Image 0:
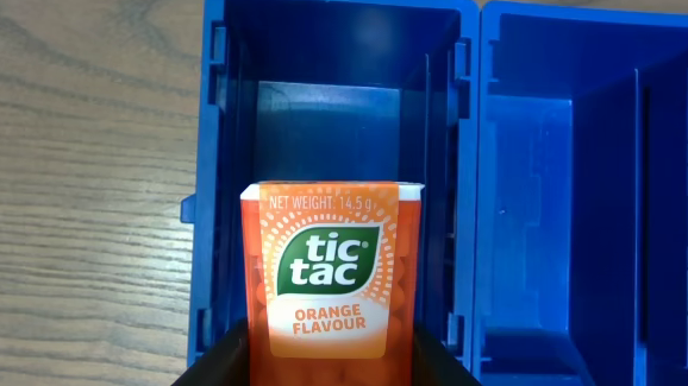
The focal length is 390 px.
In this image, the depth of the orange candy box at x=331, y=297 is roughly 0.08 meters.
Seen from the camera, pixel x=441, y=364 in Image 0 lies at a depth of 0.07 meters.
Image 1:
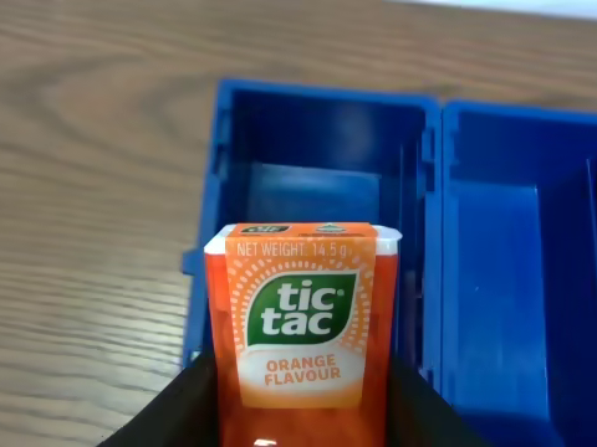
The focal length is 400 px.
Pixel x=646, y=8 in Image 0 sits 0.25 meters from the camera.
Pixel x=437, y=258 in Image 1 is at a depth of 0.16 meters.
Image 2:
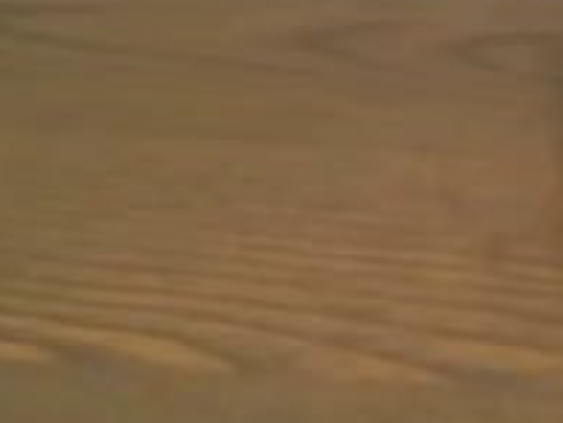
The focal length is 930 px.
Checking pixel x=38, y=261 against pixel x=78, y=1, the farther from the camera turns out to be pixel x=78, y=1.
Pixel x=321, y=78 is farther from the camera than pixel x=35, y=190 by 0.08 meters.
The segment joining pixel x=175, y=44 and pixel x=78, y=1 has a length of 0.08 meters.
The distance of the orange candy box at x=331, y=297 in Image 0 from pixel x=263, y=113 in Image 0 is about 0.15 meters.
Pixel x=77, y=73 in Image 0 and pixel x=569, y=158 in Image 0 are 0.28 meters apart.
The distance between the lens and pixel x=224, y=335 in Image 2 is 0.34 meters.
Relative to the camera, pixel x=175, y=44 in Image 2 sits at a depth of 0.51 meters.
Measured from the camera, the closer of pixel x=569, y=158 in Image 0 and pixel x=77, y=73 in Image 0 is pixel x=77, y=73 in Image 0.
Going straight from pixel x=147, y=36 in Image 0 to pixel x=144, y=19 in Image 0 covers 0.01 meters.
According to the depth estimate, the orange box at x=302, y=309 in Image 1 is 0.08 meters from the camera.
